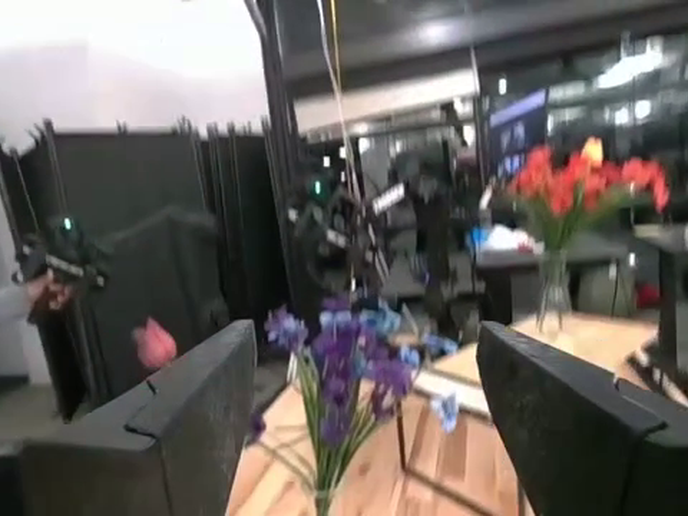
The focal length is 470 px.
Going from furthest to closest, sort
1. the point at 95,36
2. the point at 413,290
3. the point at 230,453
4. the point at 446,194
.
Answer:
the point at 95,36 → the point at 413,290 → the point at 446,194 → the point at 230,453

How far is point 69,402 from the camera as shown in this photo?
9.515 ft

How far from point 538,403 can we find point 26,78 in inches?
153.76

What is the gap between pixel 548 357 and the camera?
0.084 meters

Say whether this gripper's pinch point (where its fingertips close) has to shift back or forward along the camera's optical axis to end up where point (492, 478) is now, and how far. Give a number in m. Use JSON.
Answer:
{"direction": "forward", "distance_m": 0.557}

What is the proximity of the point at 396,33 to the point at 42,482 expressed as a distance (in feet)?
13.303

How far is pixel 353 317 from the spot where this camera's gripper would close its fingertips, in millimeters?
370

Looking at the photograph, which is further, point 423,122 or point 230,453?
point 423,122

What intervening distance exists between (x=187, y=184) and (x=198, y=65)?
3.411 ft

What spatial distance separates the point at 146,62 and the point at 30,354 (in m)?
2.418

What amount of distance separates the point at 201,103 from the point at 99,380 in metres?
1.996

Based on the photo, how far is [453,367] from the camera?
2.297ft

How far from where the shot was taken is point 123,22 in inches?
118.40

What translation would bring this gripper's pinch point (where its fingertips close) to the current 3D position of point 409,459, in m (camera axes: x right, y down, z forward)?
(0.096, 0.301, 0.627)

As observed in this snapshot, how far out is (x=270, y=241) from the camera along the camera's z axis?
3.442m

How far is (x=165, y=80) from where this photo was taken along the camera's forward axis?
3185 mm

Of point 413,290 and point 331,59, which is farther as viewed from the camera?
point 331,59

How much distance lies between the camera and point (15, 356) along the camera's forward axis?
3621mm

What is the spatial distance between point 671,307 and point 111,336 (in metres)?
3.124

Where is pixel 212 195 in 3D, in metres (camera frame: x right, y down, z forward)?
(-0.902, -0.429, 3.157)

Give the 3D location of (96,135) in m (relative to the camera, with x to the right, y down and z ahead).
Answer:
(-1.361, -0.675, 2.493)

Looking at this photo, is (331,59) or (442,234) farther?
(331,59)

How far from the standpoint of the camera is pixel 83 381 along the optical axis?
9.411 feet

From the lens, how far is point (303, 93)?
4.017 meters

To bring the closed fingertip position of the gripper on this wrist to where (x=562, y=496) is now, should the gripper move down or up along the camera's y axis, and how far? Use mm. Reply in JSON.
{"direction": "down", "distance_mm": 20}

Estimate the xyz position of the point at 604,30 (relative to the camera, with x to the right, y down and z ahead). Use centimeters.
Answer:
(182.4, -159.6, 327.4)

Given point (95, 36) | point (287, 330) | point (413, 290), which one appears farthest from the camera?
point (95, 36)
